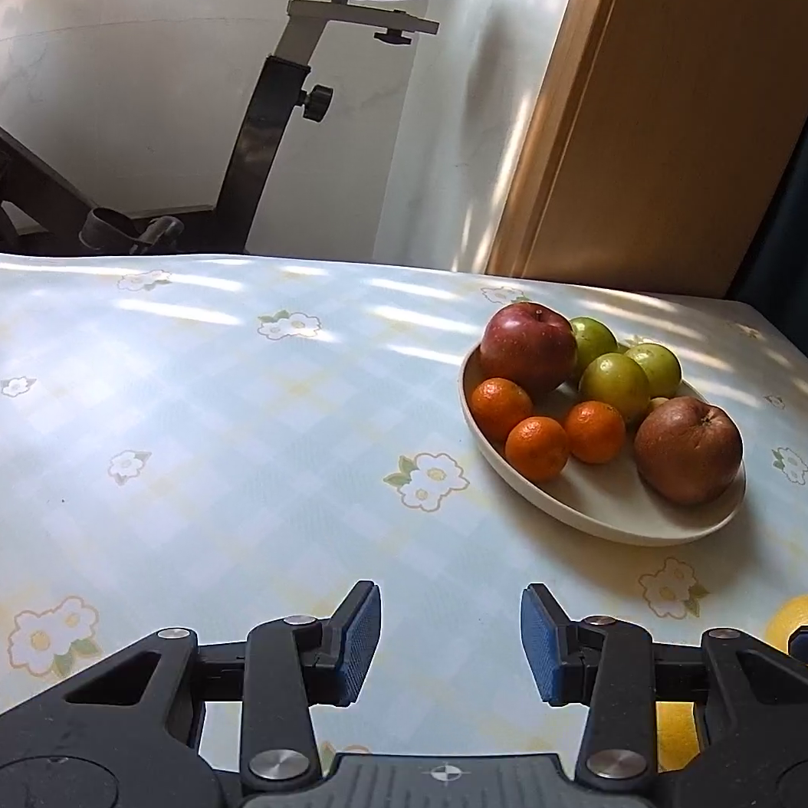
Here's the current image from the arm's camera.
To lose sight of the cream plate @ <605, 499> as quickly as possible by panning, which way should the camera go, right or left?

left

If the hand sits mid-frame, which side of it, left or right, has more room to spare because of the shiny red apple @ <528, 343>?

left

